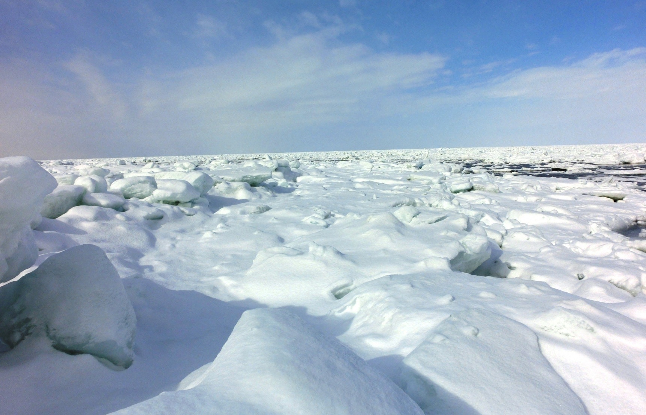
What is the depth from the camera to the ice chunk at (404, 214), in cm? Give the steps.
Edge pixels: (412, 206), (399, 220)
Real size across the view: about 27.4 cm
Apparent size = sqrt((412 - 399)^2 + (220 - 206)^2) = 19 px
Focal length: about 320 px
Distance = focal length * real size / apparent size = 320 * 27.4 / 19 = 461.5 cm
